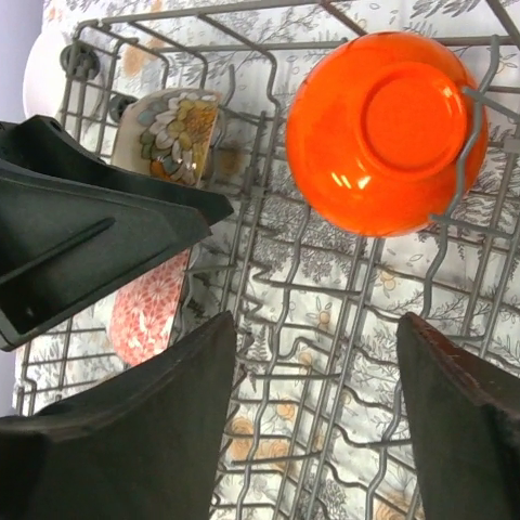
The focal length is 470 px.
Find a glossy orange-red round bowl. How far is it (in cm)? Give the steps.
Location: (381, 111)
Endpoints: (353, 232), (400, 33)
Span in pixels = √((400 − 353)² + (232 − 33)²) = 204 px
Actual span ≈ 10.1 cm
Depth = focal length × actual span ÷ span in pixels = 470 × 10.1 ÷ 204 = 23.3 cm
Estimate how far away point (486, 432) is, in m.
0.07
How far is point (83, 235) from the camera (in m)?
0.18
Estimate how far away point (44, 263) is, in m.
0.18
